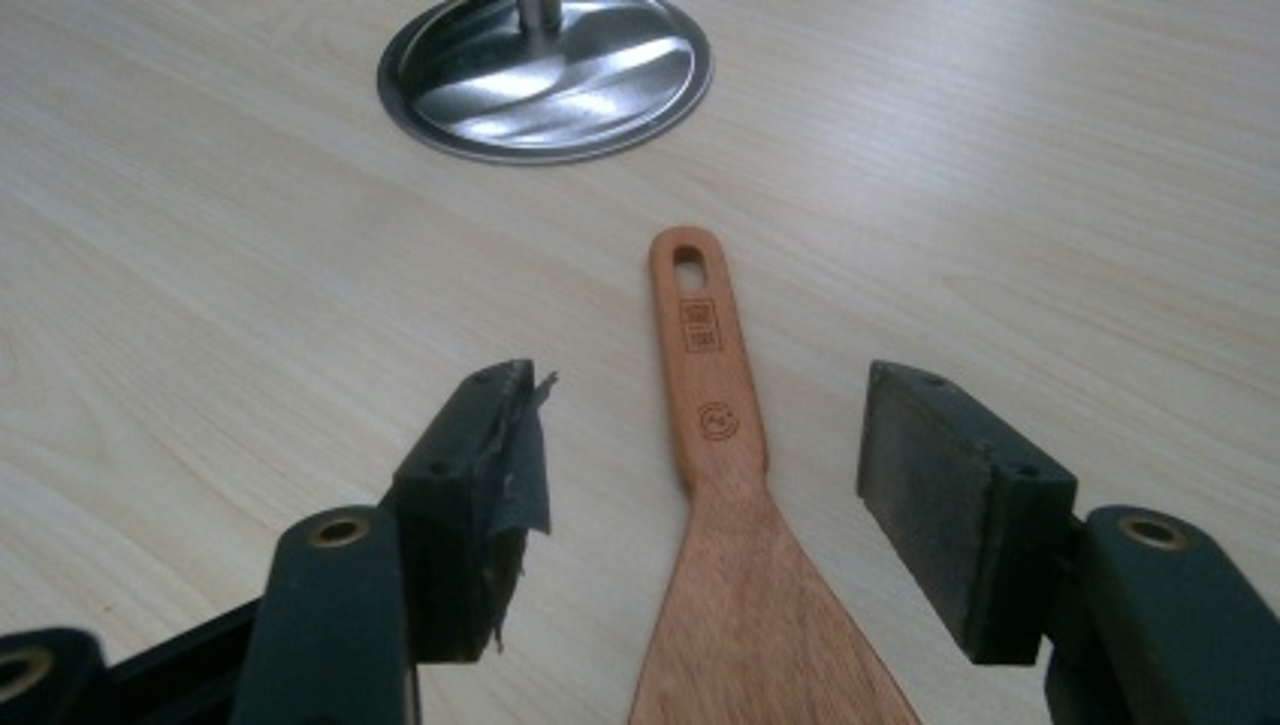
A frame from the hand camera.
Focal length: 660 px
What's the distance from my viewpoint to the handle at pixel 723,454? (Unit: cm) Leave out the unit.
17.2
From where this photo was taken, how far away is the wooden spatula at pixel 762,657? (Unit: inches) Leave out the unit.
5.8
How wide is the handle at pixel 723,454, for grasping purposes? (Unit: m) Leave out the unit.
0.024
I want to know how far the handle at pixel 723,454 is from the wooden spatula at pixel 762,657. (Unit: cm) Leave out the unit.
4.9
